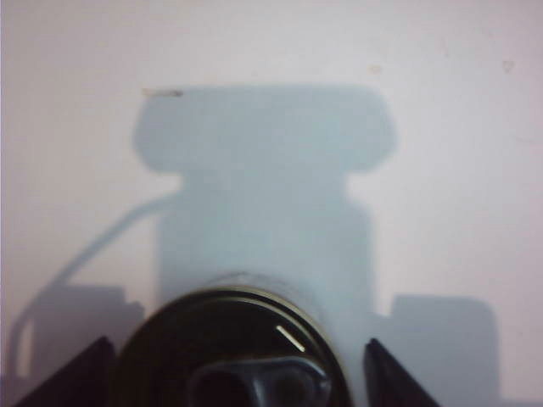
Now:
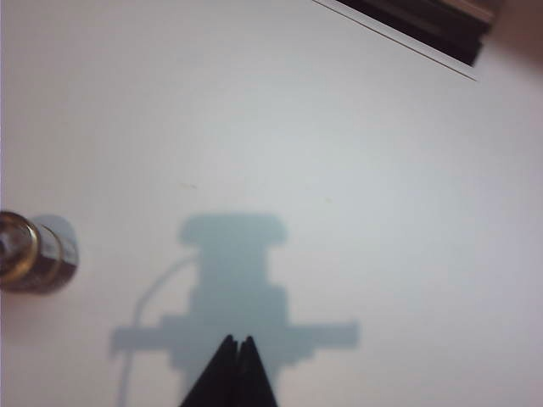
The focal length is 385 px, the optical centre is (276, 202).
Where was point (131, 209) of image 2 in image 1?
[12, 173]
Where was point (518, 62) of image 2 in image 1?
out of view
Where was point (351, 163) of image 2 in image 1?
out of view
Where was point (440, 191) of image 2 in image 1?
out of view
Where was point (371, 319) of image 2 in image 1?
out of view
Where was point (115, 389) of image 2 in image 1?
out of view
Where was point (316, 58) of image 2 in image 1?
out of view
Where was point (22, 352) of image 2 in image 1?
out of view
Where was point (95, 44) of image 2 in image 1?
out of view
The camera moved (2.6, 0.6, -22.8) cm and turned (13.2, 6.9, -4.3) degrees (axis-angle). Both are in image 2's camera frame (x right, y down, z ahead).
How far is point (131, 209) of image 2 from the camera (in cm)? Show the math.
Same point in image 1: (12, 173)
Lens distortion: small
Corrected for the turn = (12, 173) rotated by (-13.2, -6.9, 4.3) degrees = (-64, 240)
Parallax in x = -64 - 131 = -195 px
Pixels from centre = -64 - 276 = -340 px
Depth = (focal length * move right - pixels from centre * move ahead) / parallax = (385 * 2.6 - (-340) * (-22.8)) / (-195) = (1001 - 7752) / (-195) = -6751 / (-195) = 34.6 cm
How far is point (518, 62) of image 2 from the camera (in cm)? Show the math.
Same point in image 1: out of view, so can't triangulate
Depth by eye: about 42.2 cm
